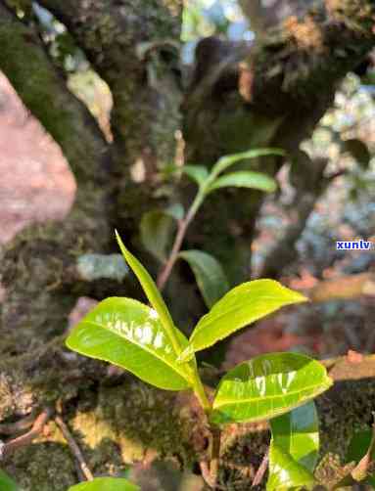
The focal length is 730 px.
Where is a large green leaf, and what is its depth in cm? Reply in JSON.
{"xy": [239, 312], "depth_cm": 24.8}
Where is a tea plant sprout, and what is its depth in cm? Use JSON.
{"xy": [206, 188], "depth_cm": 39.7}
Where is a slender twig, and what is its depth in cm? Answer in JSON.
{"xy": [179, 240], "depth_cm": 39.9}
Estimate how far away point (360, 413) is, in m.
0.29
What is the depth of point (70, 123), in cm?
39.2
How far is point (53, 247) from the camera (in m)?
0.37
